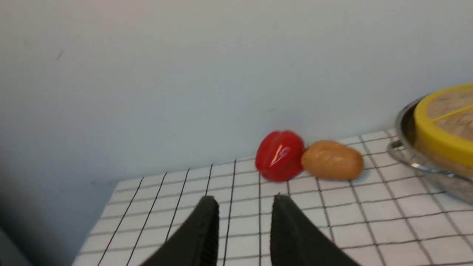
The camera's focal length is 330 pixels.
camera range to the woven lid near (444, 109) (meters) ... 0.468
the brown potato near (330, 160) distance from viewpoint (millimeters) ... 495
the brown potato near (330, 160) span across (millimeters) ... 58
